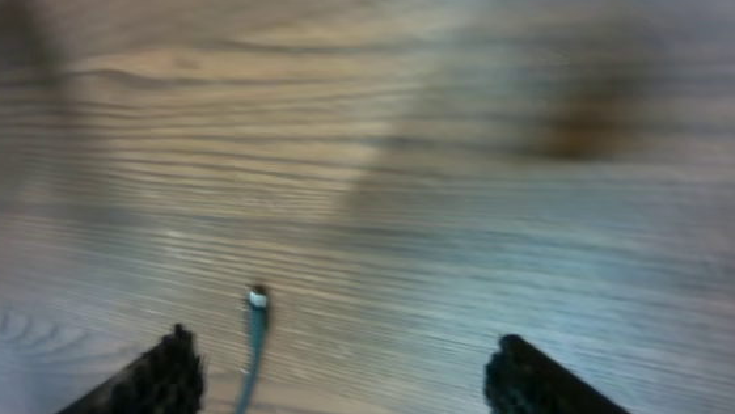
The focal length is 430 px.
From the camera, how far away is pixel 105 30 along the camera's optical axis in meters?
0.178

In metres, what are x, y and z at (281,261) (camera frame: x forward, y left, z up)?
(0.187, 0.038, -0.024)

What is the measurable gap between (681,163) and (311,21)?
0.119 meters

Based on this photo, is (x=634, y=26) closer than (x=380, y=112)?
Yes

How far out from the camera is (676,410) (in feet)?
0.467

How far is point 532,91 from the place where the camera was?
124mm

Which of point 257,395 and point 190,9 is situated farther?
point 257,395

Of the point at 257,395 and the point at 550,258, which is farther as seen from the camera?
the point at 257,395

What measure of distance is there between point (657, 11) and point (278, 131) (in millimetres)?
122

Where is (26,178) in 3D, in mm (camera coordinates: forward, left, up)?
(243, 201, 17)

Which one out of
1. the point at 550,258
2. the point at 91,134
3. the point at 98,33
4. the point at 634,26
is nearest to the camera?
the point at 634,26

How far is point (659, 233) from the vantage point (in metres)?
0.125

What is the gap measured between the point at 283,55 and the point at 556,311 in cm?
13.0

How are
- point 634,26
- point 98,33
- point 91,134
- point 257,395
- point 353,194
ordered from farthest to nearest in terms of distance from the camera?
point 257,395 → point 91,134 → point 98,33 → point 353,194 → point 634,26

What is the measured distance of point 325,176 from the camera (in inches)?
6.37

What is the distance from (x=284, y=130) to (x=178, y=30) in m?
0.059

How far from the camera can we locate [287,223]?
17.8 centimetres

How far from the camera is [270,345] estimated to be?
0.210m

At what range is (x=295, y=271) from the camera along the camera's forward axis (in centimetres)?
18.6

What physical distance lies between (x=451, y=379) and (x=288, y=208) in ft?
0.314

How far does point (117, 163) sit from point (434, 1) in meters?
0.170

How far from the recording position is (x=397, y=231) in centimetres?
15.8

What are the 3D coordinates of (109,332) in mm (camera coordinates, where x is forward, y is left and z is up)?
(268, 166, -80)
